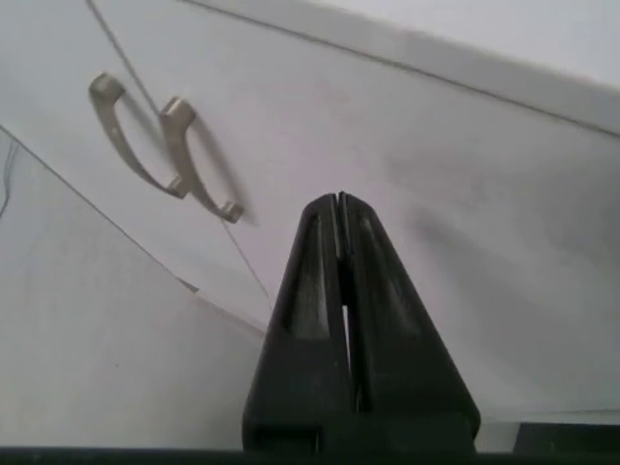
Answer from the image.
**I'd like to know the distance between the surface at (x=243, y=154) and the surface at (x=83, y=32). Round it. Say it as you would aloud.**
Four inches.

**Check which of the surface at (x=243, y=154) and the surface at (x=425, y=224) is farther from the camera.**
The surface at (x=243, y=154).

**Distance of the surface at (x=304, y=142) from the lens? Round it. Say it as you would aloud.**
Seven inches.

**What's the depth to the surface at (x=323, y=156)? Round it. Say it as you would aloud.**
Seven inches.

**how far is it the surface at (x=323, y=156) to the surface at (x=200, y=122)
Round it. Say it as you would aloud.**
Three inches.

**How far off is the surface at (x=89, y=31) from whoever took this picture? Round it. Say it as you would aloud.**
Eight inches.

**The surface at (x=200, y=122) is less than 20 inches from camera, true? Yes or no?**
Yes.

